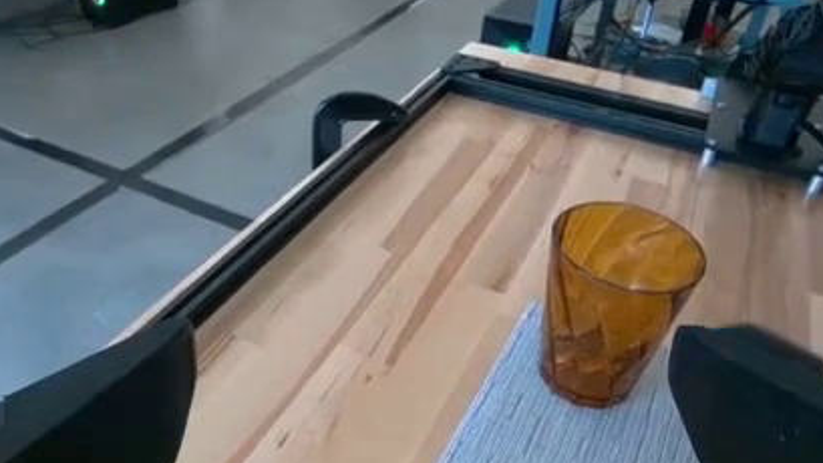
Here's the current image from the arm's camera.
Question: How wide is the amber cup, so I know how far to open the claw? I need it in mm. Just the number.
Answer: 76

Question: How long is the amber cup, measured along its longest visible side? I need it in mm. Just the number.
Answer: 131

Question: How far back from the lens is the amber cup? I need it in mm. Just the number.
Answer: 444

